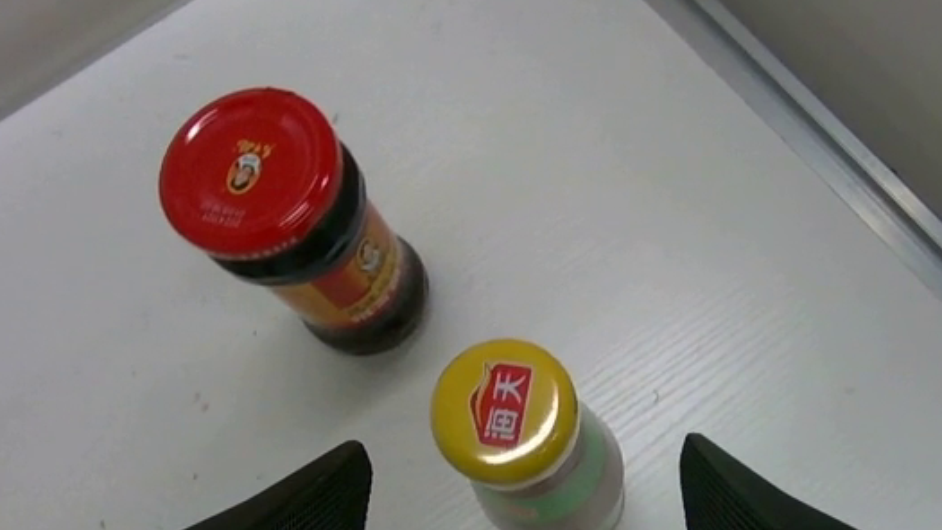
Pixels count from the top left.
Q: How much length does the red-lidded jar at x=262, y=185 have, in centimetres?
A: I'd say 13.4 cm.
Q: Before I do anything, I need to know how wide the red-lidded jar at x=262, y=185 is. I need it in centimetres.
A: I'd estimate 5.8 cm.
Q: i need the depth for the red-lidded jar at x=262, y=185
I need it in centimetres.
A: Looks like 24.3 cm.
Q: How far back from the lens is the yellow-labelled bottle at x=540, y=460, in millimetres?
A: Roughly 154 mm.
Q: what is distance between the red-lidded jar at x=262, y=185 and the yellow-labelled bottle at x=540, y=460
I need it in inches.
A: They're about 6.1 in apart.
